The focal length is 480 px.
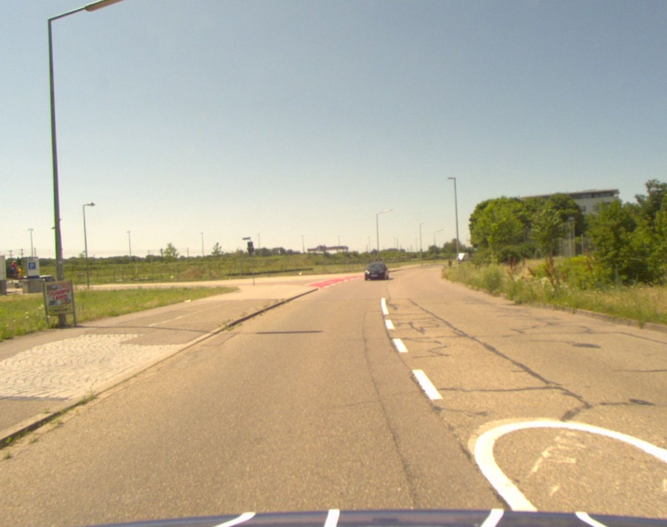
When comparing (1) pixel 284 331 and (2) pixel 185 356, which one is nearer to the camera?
(2) pixel 185 356

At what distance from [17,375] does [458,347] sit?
7557mm

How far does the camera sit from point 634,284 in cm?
1463

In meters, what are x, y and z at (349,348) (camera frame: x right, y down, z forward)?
(0.32, 1.70, 9.66)

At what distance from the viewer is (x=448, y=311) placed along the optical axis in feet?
51.0

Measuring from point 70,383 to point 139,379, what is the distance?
96 centimetres

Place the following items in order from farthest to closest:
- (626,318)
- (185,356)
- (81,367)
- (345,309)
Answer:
(345,309)
(626,318)
(185,356)
(81,367)

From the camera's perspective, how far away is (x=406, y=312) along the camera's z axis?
15.7 m

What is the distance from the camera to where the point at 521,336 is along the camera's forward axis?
10.2 m

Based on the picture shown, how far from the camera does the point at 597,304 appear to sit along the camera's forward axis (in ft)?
40.9

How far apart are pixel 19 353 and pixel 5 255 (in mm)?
39816

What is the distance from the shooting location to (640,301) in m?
12.8

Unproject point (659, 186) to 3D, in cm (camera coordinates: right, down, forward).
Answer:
(3912, -922, 5782)

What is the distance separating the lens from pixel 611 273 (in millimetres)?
14997

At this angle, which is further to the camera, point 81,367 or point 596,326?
point 596,326

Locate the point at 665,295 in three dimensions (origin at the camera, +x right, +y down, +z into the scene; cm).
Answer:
(911, 88, 1318)

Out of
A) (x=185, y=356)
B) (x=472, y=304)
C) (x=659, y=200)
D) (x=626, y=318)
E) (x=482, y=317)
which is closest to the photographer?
(x=185, y=356)

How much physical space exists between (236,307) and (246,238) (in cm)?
2093

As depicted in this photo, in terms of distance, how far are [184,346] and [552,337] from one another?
7596 millimetres

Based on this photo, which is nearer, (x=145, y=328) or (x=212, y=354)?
(x=212, y=354)

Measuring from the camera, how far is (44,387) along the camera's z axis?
22.4 feet

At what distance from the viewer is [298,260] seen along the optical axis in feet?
191

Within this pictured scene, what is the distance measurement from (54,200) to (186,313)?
218 inches
